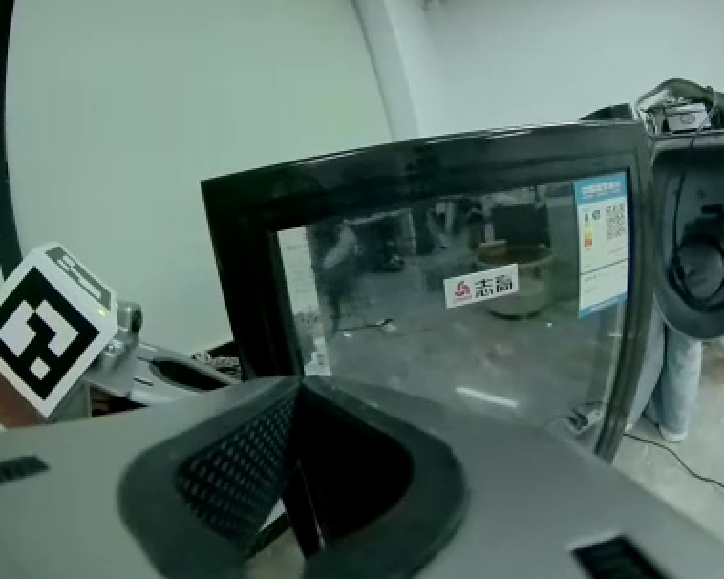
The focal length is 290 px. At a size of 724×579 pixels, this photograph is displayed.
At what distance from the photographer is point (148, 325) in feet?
2.26

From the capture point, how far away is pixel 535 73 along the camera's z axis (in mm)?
1766

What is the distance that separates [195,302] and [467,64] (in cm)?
265.8

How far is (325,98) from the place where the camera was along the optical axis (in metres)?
1.13

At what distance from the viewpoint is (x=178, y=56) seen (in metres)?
0.60

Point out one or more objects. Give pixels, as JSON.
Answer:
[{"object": "stickered glass door", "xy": [495, 297]}]

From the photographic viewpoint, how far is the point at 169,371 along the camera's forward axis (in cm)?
19.1

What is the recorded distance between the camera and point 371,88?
139.9 cm

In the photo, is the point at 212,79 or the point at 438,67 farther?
the point at 438,67

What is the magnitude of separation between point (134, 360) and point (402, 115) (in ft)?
5.65

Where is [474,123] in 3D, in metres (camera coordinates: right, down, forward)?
(1.001, -1.341, 2.155)

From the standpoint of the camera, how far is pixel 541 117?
6.209 ft

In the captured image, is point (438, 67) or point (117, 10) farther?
point (438, 67)

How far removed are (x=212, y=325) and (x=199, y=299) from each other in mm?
101

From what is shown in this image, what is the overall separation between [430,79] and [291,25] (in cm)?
114.2

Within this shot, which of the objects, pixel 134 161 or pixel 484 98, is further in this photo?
pixel 484 98

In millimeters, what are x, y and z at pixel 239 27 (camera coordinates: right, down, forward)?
(-426, -983, 744)

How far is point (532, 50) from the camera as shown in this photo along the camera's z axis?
1.69m
